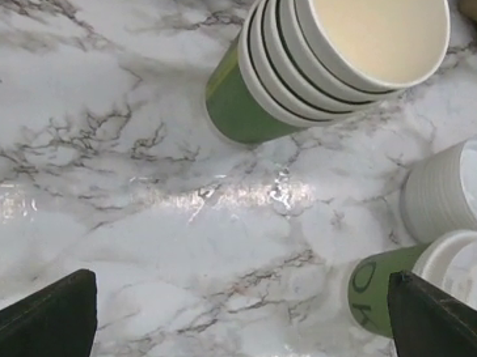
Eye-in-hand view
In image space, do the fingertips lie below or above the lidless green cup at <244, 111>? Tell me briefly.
In the camera image, the fingertips are below the lidless green cup at <244, 111>.
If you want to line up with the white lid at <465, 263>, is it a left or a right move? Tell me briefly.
Right!
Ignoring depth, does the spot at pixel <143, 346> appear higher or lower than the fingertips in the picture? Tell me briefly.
The spot at pixel <143, 346> is lower in the picture.
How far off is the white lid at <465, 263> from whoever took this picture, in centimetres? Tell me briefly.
33.3 centimeters, roughly.
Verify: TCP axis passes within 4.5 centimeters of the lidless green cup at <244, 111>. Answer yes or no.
no
